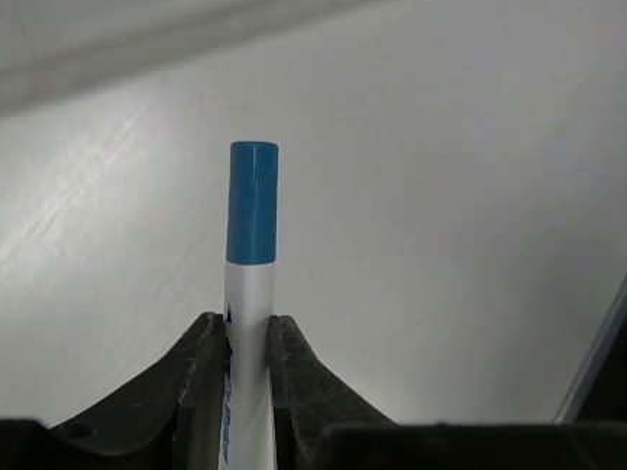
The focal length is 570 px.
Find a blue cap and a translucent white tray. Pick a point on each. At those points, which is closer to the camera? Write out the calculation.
Blue cap: at (252, 198), depth ~ 13.6 cm
Translucent white tray: at (91, 18), depth ~ 25.0 cm
Depths: 13.6 < 25.0
Answer: blue cap
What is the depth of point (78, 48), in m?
0.26
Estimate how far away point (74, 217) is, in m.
0.26
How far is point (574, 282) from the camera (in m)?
0.32
